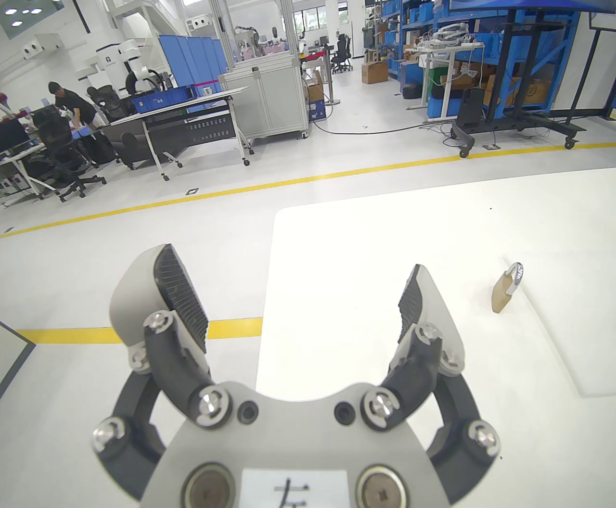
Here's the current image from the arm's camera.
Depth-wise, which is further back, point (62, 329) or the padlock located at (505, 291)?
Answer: point (62, 329)
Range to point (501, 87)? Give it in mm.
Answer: 1989 mm
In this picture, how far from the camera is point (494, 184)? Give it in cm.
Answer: 45.9 cm
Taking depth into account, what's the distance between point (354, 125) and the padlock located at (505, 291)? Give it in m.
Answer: 3.212 m
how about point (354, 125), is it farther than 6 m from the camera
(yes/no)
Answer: no
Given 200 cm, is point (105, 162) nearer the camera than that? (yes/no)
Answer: no
